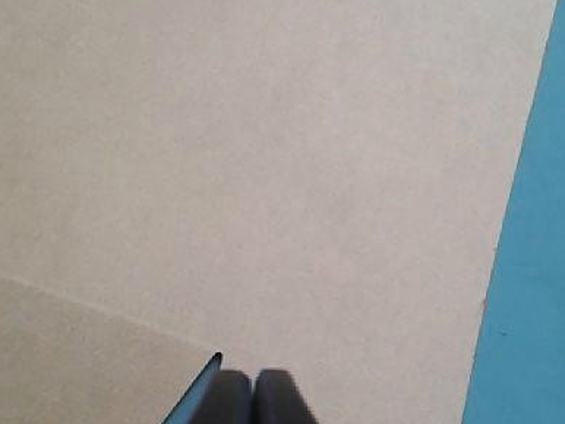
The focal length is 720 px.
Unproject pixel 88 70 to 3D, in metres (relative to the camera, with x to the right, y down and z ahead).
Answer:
(-0.090, -0.065, 0.332)

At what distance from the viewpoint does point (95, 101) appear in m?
0.33

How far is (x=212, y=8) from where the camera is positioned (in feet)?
1.17

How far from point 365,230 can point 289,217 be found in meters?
0.03

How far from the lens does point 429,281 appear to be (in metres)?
0.32

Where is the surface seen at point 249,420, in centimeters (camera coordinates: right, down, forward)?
(-0.5, 2.9, 9.9)

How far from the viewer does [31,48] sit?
332mm

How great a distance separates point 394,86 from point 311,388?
151 millimetres

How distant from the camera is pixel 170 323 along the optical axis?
11.58 inches

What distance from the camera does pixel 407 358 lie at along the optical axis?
0.998ft

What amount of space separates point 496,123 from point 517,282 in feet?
0.26

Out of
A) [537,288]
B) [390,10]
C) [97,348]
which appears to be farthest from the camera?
[390,10]

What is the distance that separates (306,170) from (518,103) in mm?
112

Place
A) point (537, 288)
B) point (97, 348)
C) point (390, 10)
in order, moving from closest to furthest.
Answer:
point (97, 348)
point (537, 288)
point (390, 10)

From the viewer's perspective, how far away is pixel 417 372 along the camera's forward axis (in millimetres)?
303

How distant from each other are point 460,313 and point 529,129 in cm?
10.1

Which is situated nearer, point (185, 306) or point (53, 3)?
point (185, 306)

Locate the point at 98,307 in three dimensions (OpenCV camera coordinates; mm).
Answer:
(-75, 39, 292)

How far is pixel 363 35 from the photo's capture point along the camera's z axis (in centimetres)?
36.2

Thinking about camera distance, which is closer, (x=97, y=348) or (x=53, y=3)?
(x=97, y=348)

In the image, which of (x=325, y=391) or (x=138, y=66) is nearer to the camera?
(x=325, y=391)

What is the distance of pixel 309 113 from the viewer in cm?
34.1

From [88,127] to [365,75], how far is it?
13.3 cm
